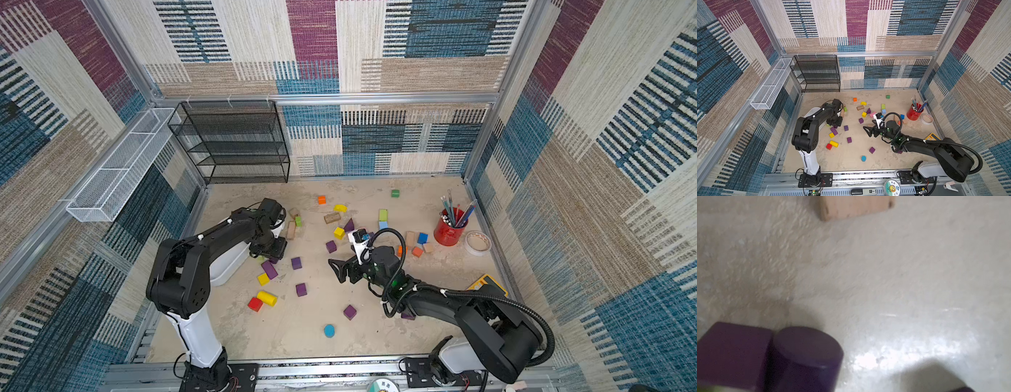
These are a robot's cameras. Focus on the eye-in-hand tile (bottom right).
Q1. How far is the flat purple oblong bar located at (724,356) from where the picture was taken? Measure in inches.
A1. It's roughly 2.6 inches from the lens.

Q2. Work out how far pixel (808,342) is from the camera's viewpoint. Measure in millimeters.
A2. Estimated at 85 millimeters.

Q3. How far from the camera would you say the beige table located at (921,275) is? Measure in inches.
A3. The camera is 4.2 inches from the beige table located at (921,275).

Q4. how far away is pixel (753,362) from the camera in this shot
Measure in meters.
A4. About 0.067 meters from the camera.

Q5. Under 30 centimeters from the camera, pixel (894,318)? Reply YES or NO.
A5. YES

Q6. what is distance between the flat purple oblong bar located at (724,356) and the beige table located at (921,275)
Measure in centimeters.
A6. roughly 8.9 centimeters

